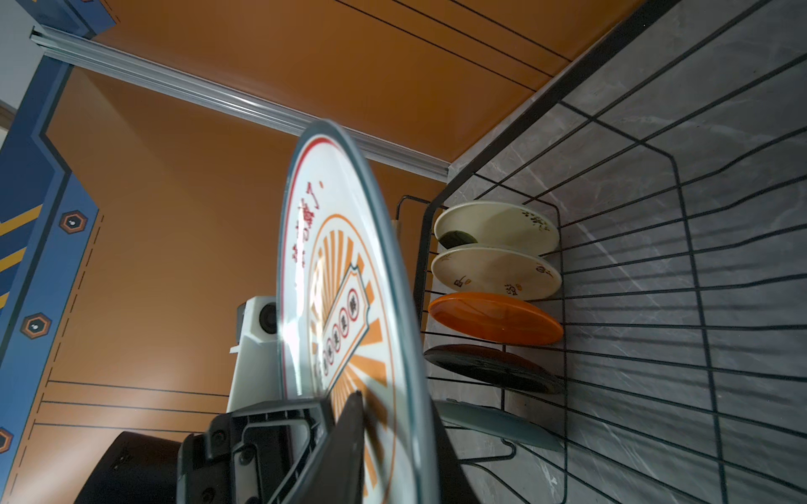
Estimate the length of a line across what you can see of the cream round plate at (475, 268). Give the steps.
True size ~ 14.7 cm
Edges: (432, 263), (561, 280)
Apparent size = sqrt((561 - 432)**2 + (280 - 263)**2) = 130 px
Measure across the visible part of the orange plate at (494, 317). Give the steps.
True size ~ 14.3 cm
Edges: (430, 304), (562, 332)
Apparent size = sqrt((562 - 430)**2 + (332 - 304)**2) = 135 px
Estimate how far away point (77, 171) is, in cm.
58.8
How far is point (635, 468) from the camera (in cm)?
24.0
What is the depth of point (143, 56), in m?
0.610
